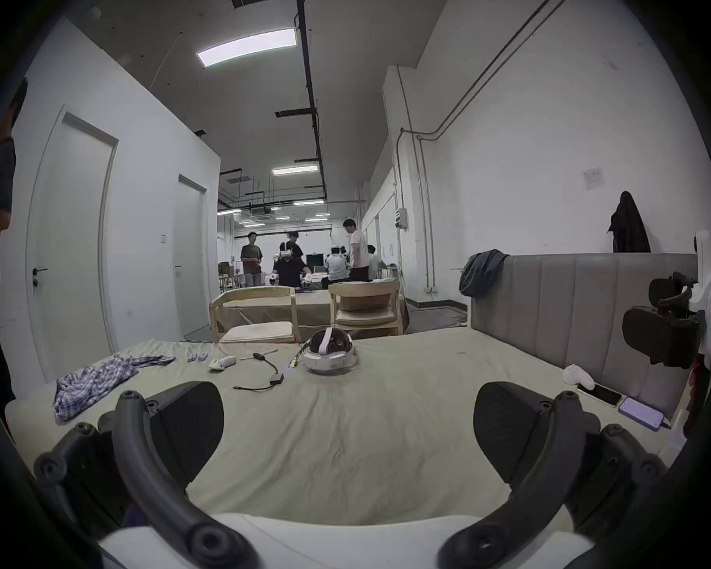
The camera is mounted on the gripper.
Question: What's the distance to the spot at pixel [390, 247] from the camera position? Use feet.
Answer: 17.7

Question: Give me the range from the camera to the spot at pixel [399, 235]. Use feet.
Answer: 15.0

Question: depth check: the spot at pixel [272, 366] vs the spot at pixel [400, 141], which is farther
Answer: spot at pixel [400, 141]

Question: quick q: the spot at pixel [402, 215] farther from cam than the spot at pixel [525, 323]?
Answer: yes

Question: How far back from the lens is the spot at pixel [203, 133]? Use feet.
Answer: 14.7

